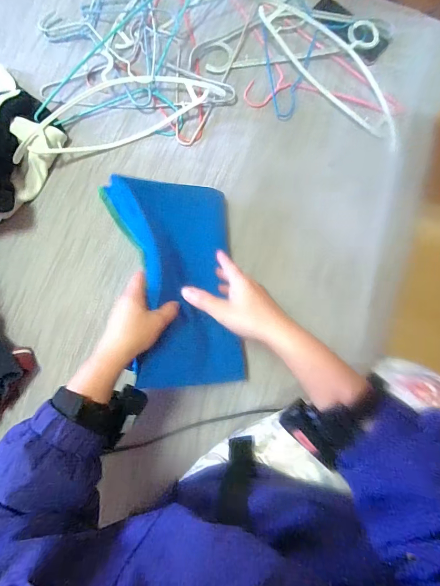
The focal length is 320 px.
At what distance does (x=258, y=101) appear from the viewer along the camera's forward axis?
0.616m

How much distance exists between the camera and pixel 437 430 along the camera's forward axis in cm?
26.3

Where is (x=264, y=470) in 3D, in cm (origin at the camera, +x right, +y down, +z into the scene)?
(5.6, 22.3, 41.4)

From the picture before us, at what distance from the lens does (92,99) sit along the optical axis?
0.617 metres

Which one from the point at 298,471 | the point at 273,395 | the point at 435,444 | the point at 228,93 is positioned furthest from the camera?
the point at 228,93

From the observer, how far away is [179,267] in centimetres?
48.8

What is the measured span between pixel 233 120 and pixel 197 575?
0.646m

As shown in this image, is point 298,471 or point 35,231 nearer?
point 298,471

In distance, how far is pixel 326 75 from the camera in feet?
2.113

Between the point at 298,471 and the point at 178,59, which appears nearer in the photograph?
the point at 298,471

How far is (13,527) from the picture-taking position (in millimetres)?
270

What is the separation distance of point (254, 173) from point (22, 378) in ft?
1.712

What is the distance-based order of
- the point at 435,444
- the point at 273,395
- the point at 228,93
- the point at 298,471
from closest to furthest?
1. the point at 435,444
2. the point at 298,471
3. the point at 273,395
4. the point at 228,93

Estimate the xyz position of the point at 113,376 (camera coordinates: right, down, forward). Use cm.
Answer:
(-11.6, 9.1, 35.4)

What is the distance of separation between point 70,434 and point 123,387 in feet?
0.291

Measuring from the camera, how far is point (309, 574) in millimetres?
262

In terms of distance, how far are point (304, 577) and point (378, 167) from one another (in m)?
0.619

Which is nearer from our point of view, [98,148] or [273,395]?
[273,395]

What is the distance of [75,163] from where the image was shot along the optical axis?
1.958 feet

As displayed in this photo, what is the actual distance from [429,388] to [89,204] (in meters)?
0.617

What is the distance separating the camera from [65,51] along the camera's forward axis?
62.9 cm

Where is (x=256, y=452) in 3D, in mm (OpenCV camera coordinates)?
(48, 211, 434)

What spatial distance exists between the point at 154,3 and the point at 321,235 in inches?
22.74
